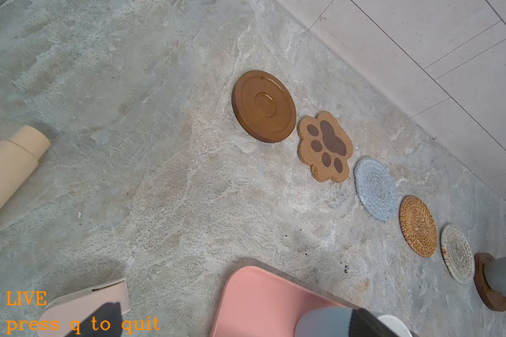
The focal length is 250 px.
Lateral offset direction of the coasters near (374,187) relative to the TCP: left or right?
right

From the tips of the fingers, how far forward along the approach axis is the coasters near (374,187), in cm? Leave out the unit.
31.8

